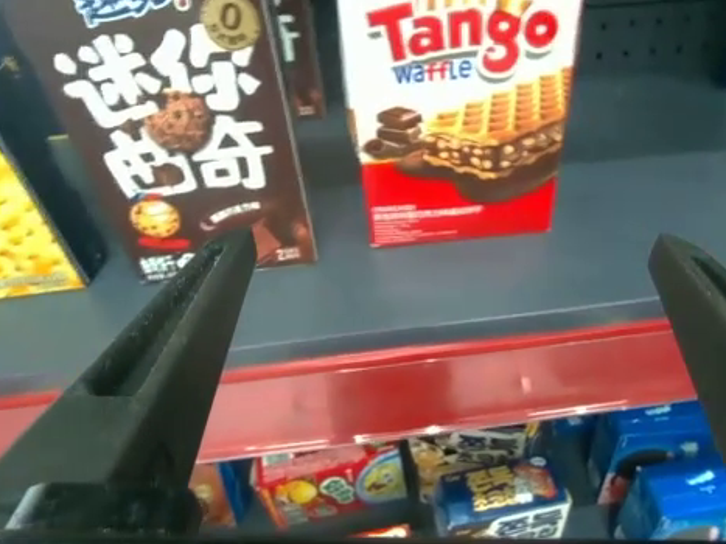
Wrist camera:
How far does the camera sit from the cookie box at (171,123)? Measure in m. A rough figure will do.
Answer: 0.22 m
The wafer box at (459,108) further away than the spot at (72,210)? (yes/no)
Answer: no
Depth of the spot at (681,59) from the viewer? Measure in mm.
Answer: 433 mm
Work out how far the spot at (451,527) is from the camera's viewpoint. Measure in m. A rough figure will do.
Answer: 0.42 m
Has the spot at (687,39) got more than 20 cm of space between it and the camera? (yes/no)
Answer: yes
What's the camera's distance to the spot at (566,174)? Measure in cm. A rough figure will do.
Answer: 31 cm
